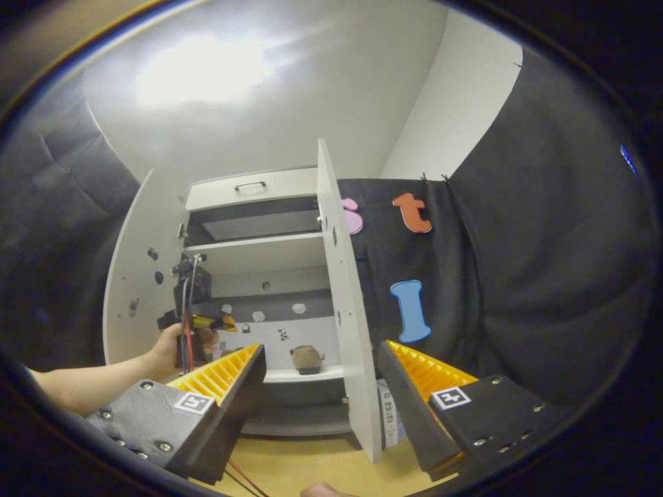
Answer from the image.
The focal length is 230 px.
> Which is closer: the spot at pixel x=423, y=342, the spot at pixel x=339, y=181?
The spot at pixel x=423, y=342
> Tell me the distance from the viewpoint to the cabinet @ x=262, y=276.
89.1 centimetres
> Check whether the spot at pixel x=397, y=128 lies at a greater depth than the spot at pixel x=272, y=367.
Yes
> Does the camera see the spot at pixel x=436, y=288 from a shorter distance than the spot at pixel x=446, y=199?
Yes
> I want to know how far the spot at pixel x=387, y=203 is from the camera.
119.0 centimetres
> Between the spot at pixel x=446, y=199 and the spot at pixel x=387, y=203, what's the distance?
42.3 centimetres
